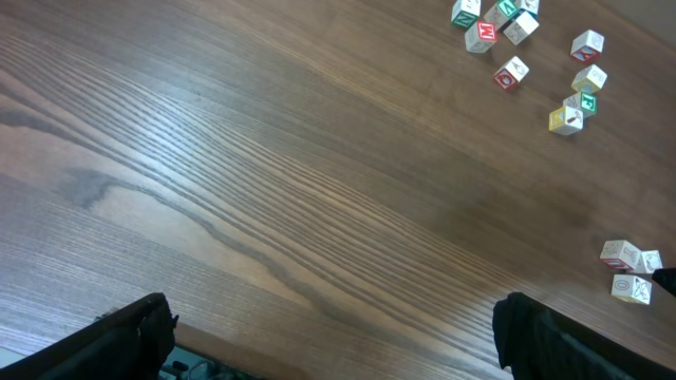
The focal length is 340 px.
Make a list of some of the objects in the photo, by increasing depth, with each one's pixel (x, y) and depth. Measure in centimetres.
1. white letter cube: [628, 288]; 46.1 cm
2. white letter cube: [617, 254]; 46.6 cm
3. white letter cube: [482, 36]; 48.3 cm
4. white letter cube: [514, 70]; 48.4 cm
5. white letter cube: [566, 120]; 48.5 cm
6. white letter cube: [587, 103]; 50.0 cm
7. white letter cube: [524, 24]; 50.4 cm
8. white letter cube: [592, 78]; 51.2 cm
9. white letter cube: [587, 46]; 52.9 cm

